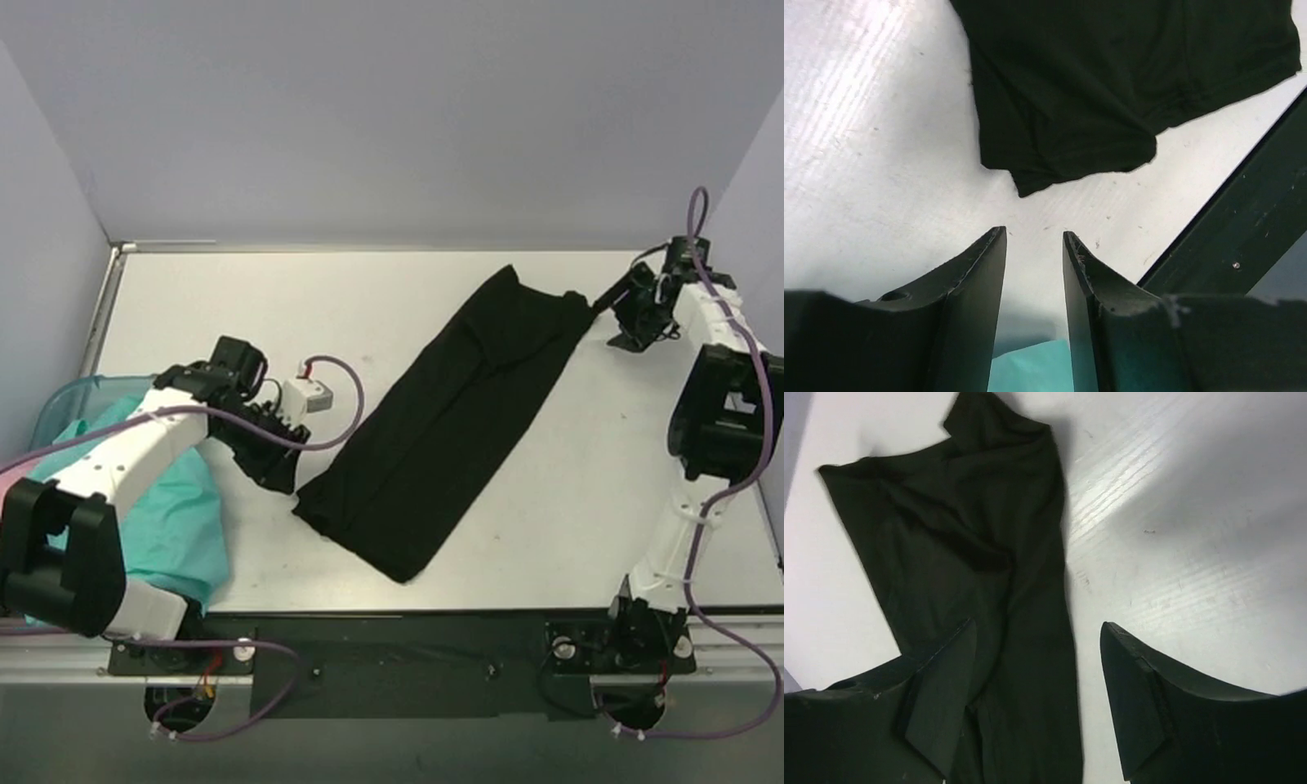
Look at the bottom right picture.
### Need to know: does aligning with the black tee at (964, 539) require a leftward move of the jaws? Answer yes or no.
Yes.

